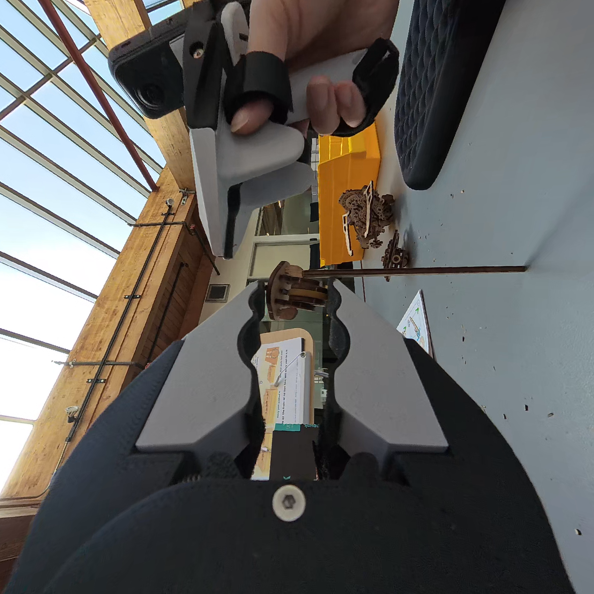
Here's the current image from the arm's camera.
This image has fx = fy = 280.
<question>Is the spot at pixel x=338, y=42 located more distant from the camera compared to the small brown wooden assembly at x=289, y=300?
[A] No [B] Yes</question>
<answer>B</answer>
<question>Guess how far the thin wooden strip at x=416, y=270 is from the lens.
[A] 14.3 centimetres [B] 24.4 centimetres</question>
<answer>A</answer>
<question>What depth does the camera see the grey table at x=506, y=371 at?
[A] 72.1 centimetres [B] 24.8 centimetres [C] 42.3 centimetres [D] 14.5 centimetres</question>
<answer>D</answer>
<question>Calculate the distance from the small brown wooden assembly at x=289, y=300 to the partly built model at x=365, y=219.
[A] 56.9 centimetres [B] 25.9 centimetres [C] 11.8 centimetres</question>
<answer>B</answer>
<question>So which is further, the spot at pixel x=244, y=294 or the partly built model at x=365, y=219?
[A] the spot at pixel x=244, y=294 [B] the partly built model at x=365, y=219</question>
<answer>B</answer>
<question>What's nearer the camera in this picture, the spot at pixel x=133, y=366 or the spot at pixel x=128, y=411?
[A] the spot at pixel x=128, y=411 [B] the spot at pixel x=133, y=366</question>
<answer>A</answer>
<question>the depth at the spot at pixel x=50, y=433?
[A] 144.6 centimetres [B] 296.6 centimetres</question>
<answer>B</answer>
